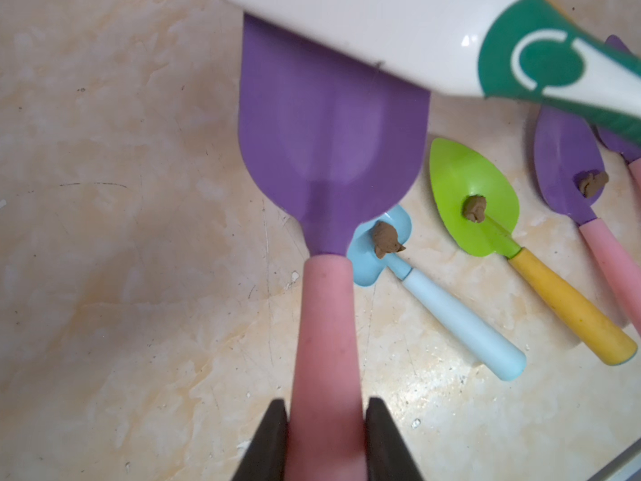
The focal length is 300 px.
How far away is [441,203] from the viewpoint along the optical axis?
253 millimetres

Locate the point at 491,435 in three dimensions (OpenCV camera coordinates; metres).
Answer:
(0.137, 0.146, 0.241)

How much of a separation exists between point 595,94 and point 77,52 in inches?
13.27

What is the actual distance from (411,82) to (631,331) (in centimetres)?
31.9

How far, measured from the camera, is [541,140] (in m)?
0.268

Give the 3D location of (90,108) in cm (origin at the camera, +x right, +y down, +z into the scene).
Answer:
(-18.3, -9.8, 24.5)

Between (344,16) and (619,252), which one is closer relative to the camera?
(344,16)

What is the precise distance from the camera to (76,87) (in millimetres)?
246

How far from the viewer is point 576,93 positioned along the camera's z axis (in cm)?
8.3

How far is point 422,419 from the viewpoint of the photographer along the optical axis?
0.237 m

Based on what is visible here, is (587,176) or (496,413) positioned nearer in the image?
(496,413)

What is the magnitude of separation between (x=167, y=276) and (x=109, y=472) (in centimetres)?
13.1

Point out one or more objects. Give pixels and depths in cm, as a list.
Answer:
- beige marbled table [75, 256]: 22.8 cm

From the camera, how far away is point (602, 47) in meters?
0.079

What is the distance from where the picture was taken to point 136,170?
0.793ft

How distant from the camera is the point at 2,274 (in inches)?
8.73

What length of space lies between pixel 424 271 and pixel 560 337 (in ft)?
0.430

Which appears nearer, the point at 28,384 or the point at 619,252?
the point at 28,384
